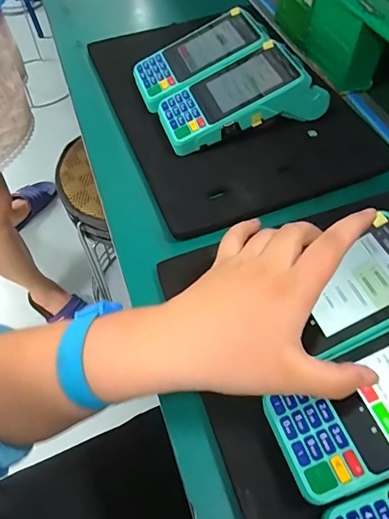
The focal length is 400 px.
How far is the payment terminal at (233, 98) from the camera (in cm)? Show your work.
Edges: (169, 142), (308, 73)
True span ≈ 16.4 cm
Apparent span = sqrt((308 - 169)^2 + (142 - 73)^2) = 155 px
Distance from the camera = focal length * true span / apparent span = 400 * 16.4 / 155 = 42.3 cm
